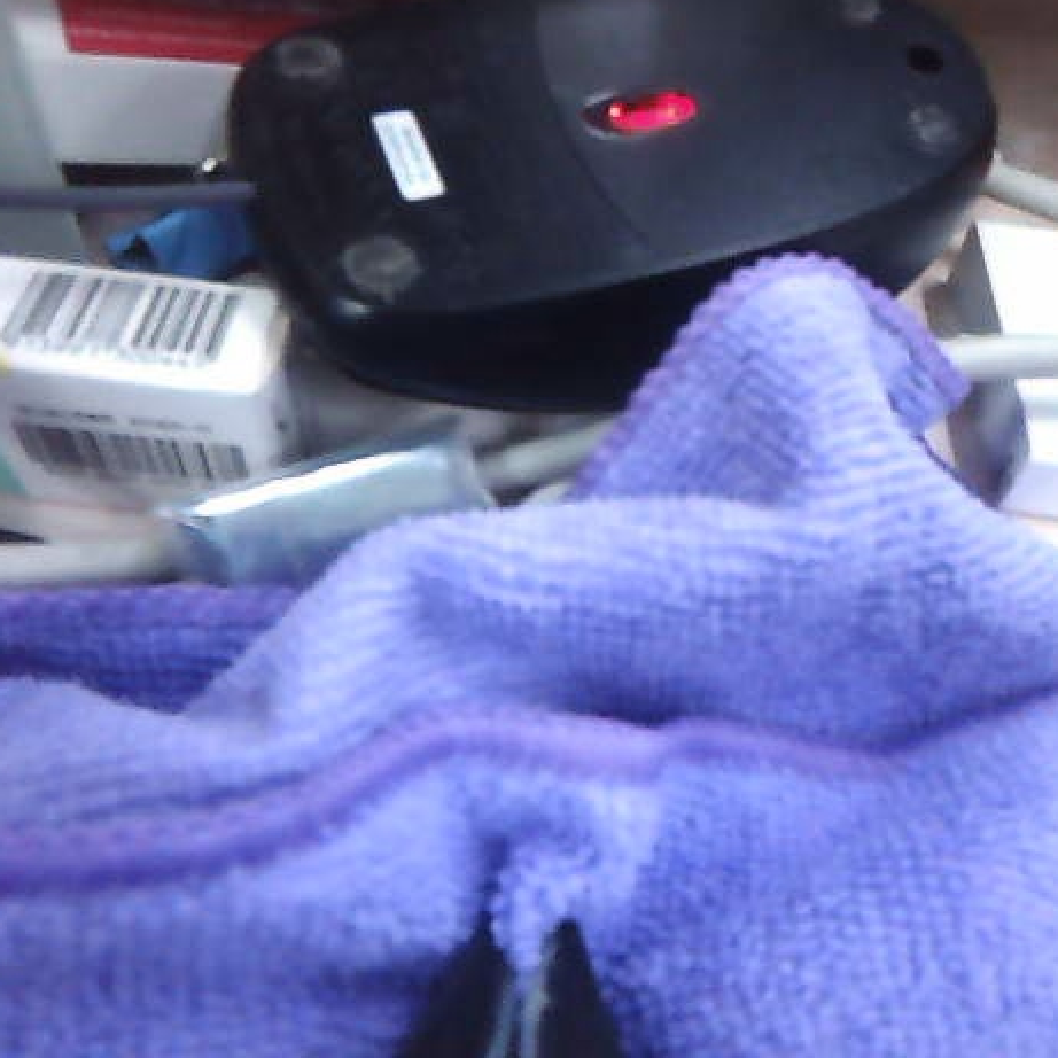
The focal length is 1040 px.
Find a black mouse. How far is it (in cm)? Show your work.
Position in the image: (613, 150)
Opposite edges: (255, 235), (994, 148)
Span in the image = √((994 - 255)² + (235 - 148)²) = 744 px
Actual span ≈ 10.3 cm
Distance = focal length · actual span / span in the image = 1040 · 10.3 / 744 = 14.4 cm
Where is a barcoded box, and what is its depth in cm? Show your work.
Position in the image: (74, 370)
Opposite edges: (69, 503), (94, 270)
Span in the image = √((94 - 69)² + (503 - 270)²) = 234 px
Actual span ≈ 3.0 cm
Distance = focal length · actual span / span in the image = 1040 · 3.0 / 234 = 13.3 cm
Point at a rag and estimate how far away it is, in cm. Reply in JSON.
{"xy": [636, 717], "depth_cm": 10.7}
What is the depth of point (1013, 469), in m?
0.161
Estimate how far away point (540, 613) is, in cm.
9.8
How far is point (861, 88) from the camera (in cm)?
14.9
